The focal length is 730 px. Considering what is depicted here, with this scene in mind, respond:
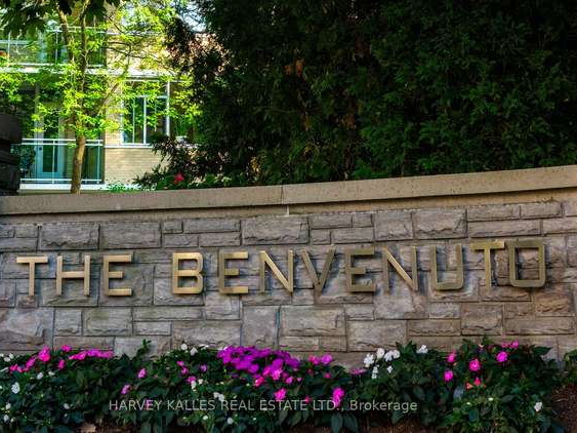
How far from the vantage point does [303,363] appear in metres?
4.95

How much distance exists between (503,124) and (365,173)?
1152 millimetres

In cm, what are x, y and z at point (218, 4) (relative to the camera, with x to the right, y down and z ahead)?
(-71, -214, 737)

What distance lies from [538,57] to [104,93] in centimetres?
1296

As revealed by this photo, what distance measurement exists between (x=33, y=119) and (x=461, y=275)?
46.0 ft

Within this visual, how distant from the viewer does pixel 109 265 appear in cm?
573

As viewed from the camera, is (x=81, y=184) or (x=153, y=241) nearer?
(x=153, y=241)

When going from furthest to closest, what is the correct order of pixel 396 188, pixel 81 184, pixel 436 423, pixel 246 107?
pixel 81 184, pixel 246 107, pixel 396 188, pixel 436 423

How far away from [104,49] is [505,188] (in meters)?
14.7

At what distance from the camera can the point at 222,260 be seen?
5.55 metres

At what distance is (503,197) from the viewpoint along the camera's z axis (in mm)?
5117

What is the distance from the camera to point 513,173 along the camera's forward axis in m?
5.03

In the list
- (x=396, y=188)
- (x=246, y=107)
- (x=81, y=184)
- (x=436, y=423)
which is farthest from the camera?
(x=81, y=184)

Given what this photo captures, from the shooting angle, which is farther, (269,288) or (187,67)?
(187,67)

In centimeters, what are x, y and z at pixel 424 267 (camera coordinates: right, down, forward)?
(97, 36, 524)

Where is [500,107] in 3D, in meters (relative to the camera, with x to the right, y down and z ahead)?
(1.59, -0.82, 5.54)

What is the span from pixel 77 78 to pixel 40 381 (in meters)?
12.7

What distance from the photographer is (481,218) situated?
16.9 feet

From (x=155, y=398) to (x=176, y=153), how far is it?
4471mm

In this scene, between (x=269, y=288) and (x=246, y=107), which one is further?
(x=246, y=107)

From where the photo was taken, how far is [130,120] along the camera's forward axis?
1915cm

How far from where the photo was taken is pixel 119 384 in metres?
4.91

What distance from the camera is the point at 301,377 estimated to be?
4721 millimetres
